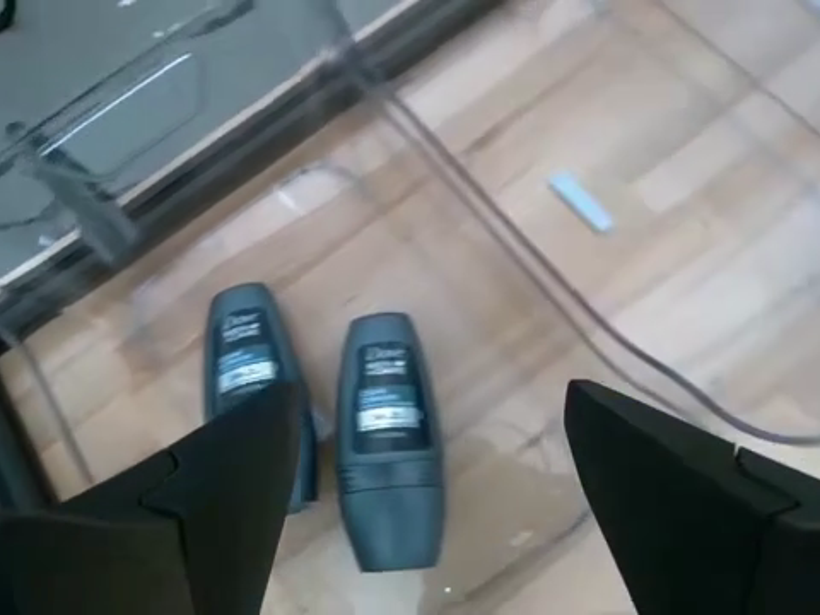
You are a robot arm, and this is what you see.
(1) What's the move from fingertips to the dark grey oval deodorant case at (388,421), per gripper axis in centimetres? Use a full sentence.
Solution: To touch the dark grey oval deodorant case at (388,421), the robot must shift its gripper 1.0 cm to the left, 6.3 cm down and 10.0 cm forward.
